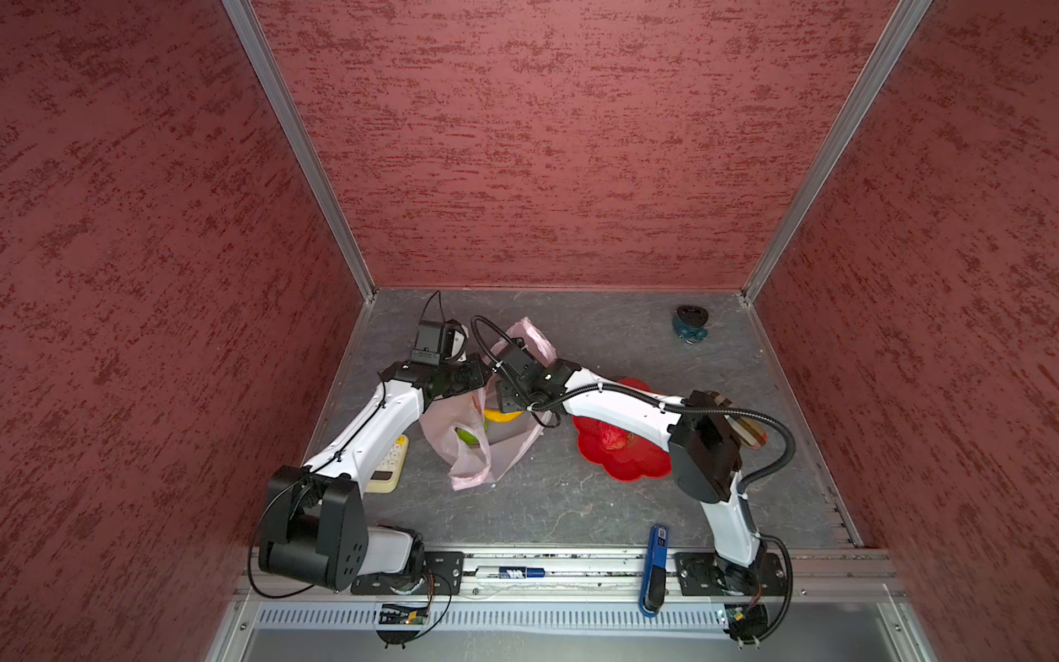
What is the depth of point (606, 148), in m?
0.912
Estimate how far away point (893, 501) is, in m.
0.768
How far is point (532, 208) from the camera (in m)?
1.038
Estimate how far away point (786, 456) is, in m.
0.480
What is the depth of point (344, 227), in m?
1.079
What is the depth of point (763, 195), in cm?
102.3
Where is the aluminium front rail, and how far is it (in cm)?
(843, 576), 77.6 cm
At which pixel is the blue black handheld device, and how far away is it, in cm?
(656, 558), 75.5 cm
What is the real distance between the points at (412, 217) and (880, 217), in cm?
106.4
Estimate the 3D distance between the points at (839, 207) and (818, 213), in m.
0.071
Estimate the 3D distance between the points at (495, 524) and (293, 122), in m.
0.951
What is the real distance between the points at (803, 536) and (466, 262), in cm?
104.8
